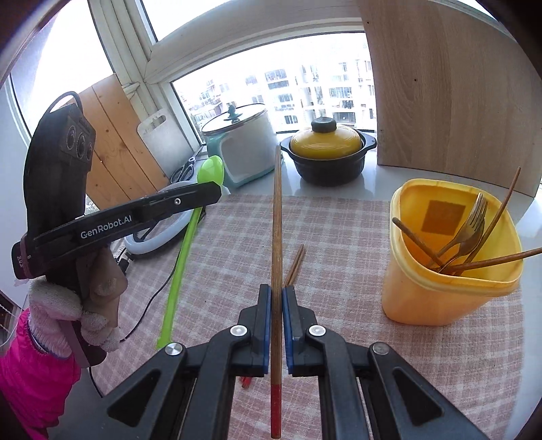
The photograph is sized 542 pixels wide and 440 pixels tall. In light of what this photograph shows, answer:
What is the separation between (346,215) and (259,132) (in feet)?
0.830

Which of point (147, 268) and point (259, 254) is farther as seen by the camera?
point (147, 268)

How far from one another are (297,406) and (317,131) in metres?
0.439

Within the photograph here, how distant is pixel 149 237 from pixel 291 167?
39.6 centimetres

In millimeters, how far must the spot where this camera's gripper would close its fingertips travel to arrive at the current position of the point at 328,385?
82

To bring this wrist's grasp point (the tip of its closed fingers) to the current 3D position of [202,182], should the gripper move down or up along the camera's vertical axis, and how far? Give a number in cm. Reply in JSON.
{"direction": "up", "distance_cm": 8.0}

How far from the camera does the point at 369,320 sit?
0.746 ft

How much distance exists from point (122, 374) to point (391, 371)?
42.5cm

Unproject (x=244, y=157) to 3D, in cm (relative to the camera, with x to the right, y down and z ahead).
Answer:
(-6.3, -17.1, 42.9)

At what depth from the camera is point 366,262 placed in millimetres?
280

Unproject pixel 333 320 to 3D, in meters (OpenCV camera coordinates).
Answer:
(0.078, 0.108, 0.242)

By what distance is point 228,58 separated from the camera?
422mm

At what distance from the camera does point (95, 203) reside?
39.8 centimetres

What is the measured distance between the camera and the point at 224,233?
0.396 m

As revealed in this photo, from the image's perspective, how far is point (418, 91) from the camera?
257 millimetres

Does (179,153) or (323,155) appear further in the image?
(179,153)

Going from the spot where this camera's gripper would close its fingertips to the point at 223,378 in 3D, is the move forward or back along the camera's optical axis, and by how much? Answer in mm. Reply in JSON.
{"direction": "back", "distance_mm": 78}

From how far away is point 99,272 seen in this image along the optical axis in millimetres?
106

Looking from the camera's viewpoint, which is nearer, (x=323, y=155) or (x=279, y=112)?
(x=323, y=155)

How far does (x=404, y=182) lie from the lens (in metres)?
0.362

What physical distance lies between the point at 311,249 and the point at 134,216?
10.32 inches

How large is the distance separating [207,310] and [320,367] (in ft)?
0.895

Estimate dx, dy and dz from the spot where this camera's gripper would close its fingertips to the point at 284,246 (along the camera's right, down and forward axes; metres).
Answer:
(0.017, -0.018, 0.210)

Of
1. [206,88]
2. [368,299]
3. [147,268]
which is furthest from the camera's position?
[206,88]

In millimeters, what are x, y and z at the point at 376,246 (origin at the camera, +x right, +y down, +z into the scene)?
(158, 16, 291)

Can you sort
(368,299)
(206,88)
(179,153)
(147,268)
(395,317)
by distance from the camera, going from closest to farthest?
(395,317) < (368,299) < (147,268) < (206,88) < (179,153)

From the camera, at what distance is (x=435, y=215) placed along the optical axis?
18.3cm
